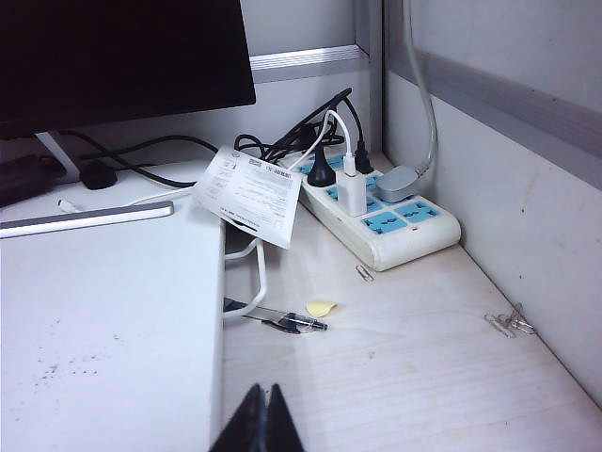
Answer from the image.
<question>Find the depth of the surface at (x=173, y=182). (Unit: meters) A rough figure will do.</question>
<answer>approx. 0.50m</answer>
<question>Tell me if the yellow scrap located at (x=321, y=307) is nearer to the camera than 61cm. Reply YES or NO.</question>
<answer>YES</answer>
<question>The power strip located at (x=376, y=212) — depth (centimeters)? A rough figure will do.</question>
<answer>approx. 46cm</answer>
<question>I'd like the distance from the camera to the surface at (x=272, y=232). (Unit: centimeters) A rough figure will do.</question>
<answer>approx. 42cm</answer>
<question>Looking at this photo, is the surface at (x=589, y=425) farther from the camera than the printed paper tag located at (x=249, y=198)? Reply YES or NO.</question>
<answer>NO</answer>
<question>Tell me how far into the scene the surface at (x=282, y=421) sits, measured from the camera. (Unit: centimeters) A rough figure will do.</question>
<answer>approx. 8cm</answer>
